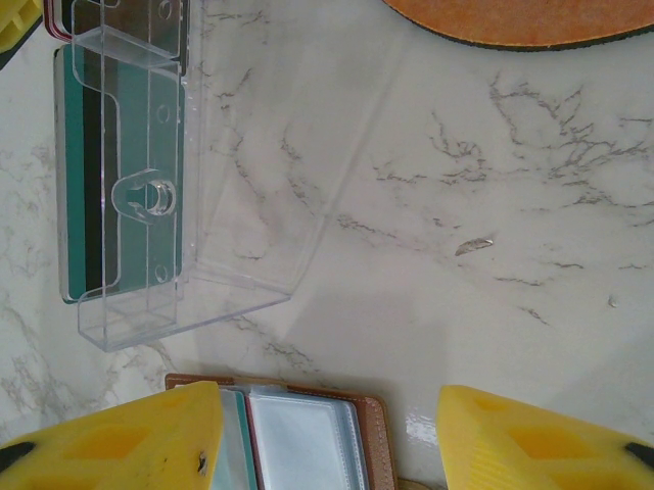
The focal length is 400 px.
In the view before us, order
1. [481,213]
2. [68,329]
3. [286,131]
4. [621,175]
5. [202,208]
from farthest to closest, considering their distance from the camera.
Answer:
1. [68,329]
2. [202,208]
3. [286,131]
4. [481,213]
5. [621,175]

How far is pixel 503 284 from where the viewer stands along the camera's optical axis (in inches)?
6.00

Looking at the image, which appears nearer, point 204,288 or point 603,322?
point 603,322

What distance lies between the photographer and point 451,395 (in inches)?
3.26

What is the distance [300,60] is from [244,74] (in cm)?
3.8

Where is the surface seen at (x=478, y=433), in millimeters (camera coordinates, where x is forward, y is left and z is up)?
(69, -26, -32)

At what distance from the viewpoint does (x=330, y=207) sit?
0.193 meters

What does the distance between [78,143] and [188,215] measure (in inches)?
3.61

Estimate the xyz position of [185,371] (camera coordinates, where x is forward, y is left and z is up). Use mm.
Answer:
(268, 94, -82)

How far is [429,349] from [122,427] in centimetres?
12.9

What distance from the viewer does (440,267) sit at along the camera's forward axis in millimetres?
165

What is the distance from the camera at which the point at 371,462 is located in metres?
0.181

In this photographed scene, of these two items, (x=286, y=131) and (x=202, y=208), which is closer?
(x=286, y=131)

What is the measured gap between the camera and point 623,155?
129mm

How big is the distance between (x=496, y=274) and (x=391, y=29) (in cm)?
11.0

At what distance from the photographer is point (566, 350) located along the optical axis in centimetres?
14.2

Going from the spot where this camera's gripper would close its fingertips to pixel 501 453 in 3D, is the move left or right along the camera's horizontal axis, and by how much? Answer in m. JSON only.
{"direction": "right", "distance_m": 0.026}

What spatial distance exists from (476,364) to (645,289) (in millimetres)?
63

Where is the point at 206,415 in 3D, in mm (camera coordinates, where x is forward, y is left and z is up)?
(84, 25, -35)

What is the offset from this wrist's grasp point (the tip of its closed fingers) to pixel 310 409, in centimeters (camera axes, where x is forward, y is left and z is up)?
(9.9, 0.9, -4.1)

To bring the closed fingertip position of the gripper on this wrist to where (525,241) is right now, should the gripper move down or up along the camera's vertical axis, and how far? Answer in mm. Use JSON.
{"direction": "up", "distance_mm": 39}

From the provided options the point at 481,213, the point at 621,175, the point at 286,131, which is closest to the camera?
the point at 621,175

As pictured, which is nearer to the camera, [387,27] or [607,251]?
[607,251]

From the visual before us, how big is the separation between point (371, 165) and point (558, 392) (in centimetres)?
11.5

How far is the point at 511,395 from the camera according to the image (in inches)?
6.06

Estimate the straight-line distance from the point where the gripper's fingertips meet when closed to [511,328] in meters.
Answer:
0.091

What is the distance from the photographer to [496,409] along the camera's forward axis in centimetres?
7.6
